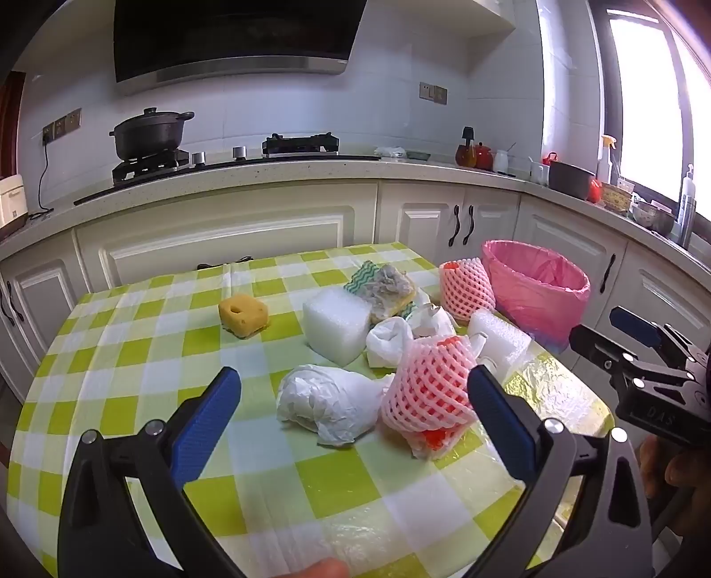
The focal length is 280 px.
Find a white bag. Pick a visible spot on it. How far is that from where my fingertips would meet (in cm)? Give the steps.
Where the fingertips would meet: at (353, 364), depth ≈ 13.1 cm
White bag: at (389, 340), depth ≈ 29.2 cm
Ahead = object depth − fingertip depth = 29.2 − 13.1 = 16.1 cm
Right of the fingertips ≈ 3.8 cm
Down from the fingertips ≈ 1.6 cm
Total distance = √(ahead² + right² + down²) = √(16.1² + 3.8² + 1.6²) = 16.6 cm
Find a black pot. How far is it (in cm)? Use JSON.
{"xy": [149, 133], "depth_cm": 48.7}
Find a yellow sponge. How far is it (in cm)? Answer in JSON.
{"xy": [243, 314], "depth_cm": 34.0}
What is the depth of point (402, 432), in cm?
21.0
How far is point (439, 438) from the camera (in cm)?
19.5
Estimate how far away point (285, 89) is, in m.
0.855
